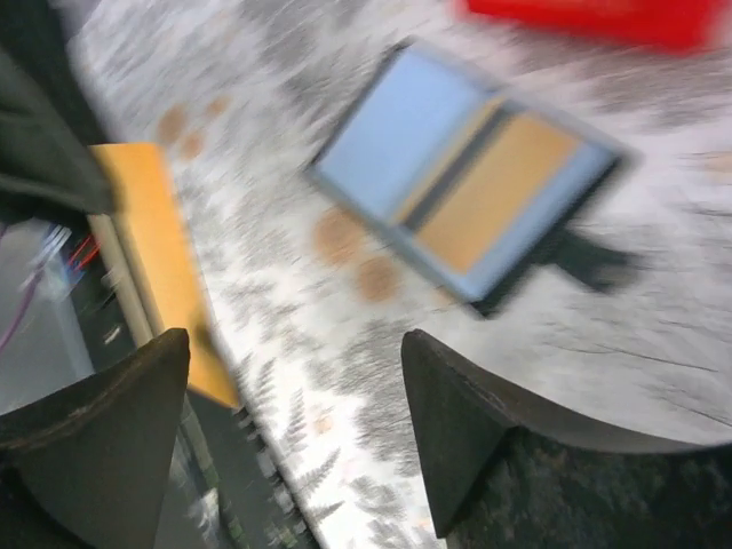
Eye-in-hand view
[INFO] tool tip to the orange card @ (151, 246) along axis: 22 millimeters
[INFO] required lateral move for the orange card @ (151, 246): left
